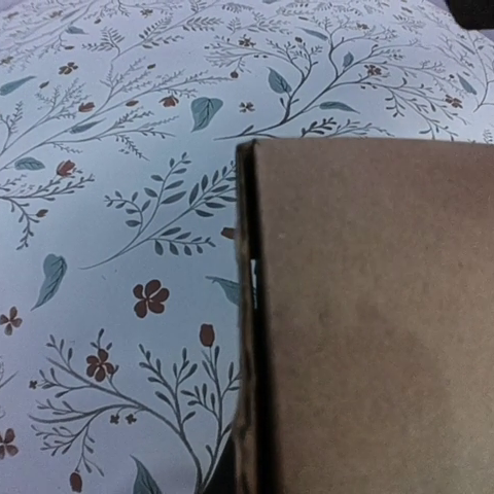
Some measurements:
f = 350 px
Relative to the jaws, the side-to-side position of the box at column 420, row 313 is 0.021 meters to the right.
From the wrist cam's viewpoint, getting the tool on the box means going up.
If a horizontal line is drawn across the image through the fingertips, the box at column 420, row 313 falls above it.
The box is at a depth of 0.043 meters.
